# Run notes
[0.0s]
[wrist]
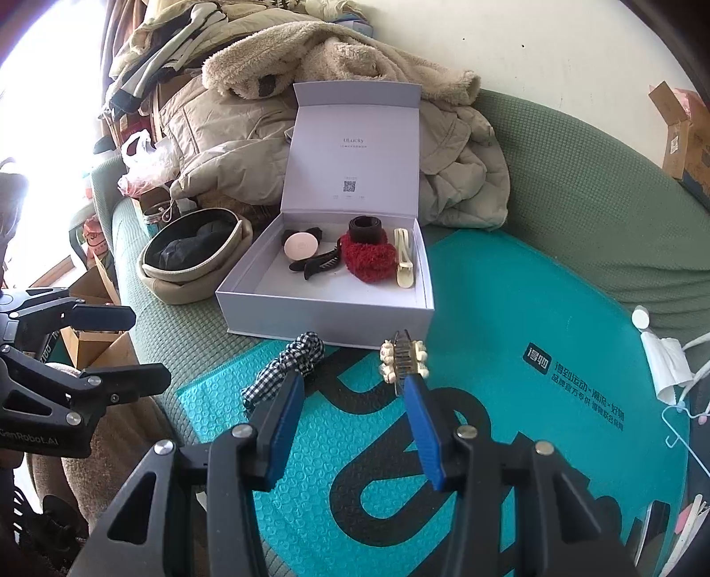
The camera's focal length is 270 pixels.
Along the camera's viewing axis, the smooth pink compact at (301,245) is 15 inches out.
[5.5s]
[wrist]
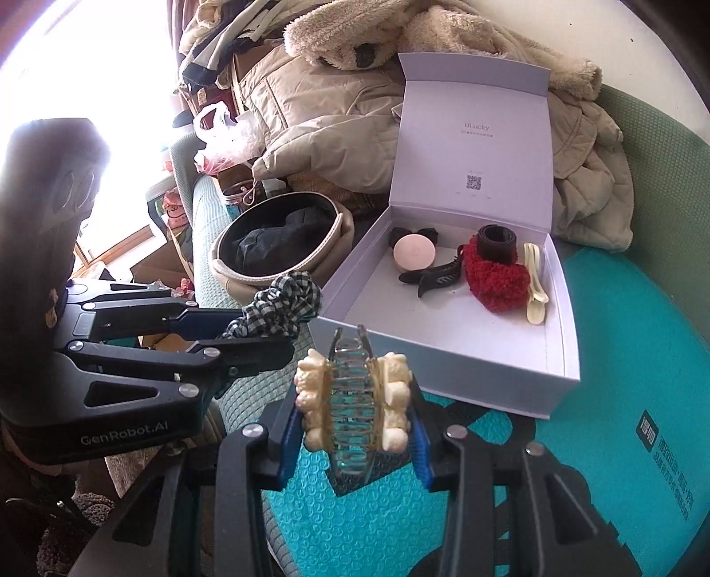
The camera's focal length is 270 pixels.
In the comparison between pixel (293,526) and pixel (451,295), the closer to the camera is pixel (293,526).
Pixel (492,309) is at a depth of 10 inches.
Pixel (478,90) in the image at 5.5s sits 11 inches from the camera.
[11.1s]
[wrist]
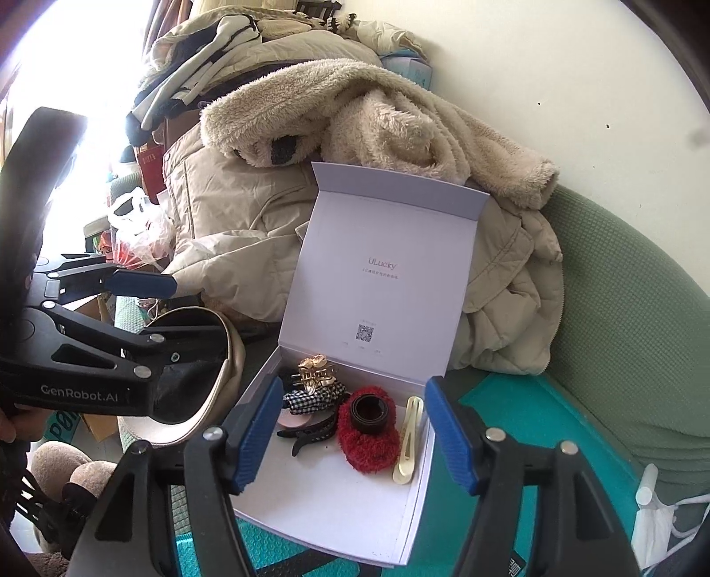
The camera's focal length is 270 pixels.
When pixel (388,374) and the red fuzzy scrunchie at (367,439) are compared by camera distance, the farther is pixel (388,374).
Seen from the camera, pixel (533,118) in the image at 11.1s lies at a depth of 16 inches.
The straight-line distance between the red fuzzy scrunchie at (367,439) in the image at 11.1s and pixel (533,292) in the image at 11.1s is 14 inches.
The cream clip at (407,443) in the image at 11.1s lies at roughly 12 inches from the camera.
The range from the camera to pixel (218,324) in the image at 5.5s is 6 inches.
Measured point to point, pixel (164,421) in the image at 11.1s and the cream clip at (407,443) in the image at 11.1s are 12 inches apart.
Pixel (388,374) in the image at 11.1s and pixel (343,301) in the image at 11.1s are 4 inches apart.
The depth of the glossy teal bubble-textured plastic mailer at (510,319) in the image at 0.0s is 13 inches.
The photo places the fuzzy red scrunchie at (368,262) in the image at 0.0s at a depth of 13 inches.
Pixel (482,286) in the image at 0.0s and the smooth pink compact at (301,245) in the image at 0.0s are 11 inches apart.
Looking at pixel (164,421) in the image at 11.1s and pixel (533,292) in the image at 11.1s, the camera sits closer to pixel (164,421) in the image at 11.1s.
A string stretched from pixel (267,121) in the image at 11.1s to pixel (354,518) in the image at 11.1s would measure 19 inches.
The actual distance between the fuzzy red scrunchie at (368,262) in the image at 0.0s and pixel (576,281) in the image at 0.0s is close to 17 inches.
